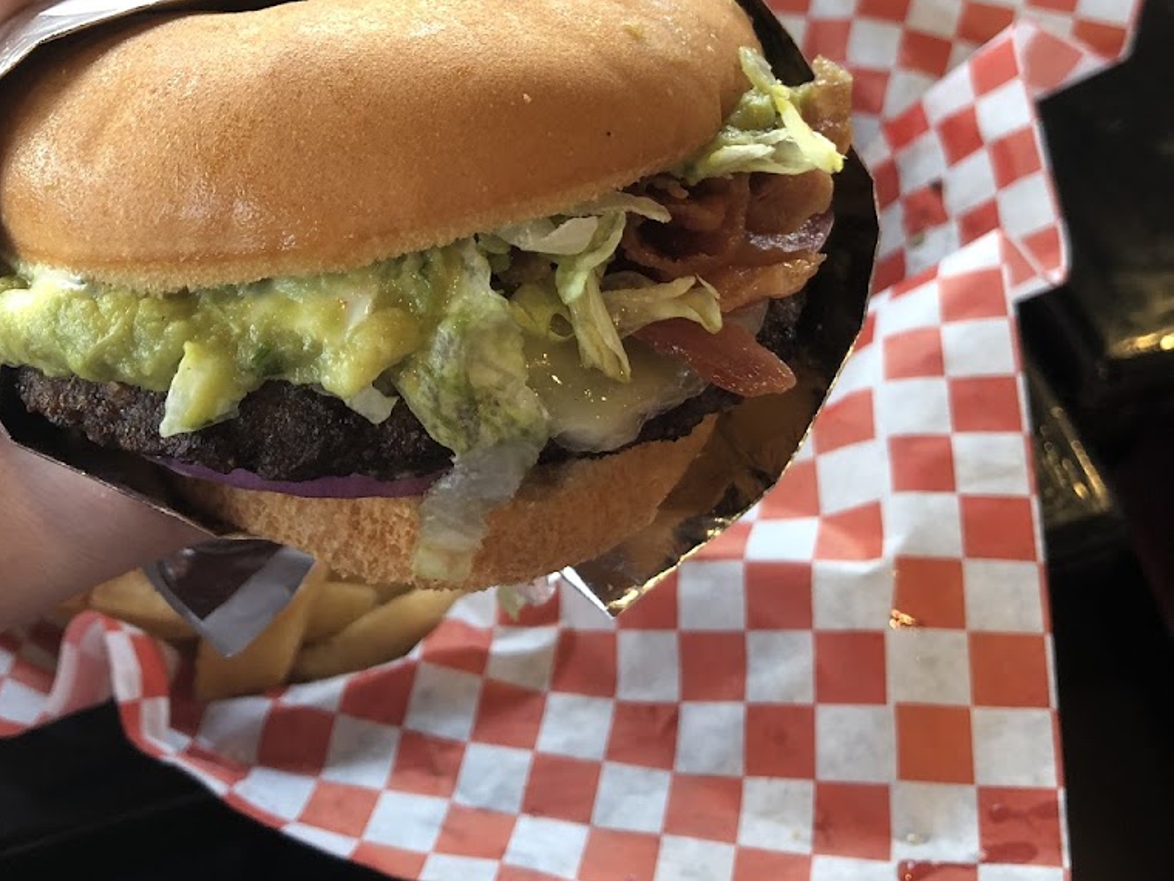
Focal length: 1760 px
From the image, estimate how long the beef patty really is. ~10.6 cm
